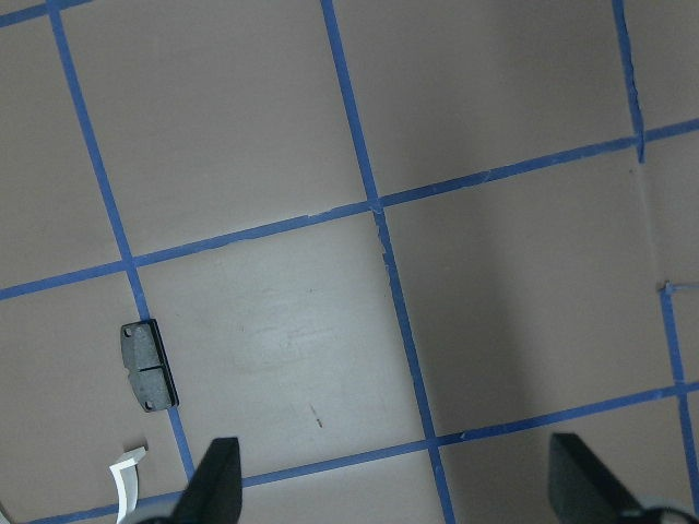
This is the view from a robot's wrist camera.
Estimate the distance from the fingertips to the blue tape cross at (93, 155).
427 mm
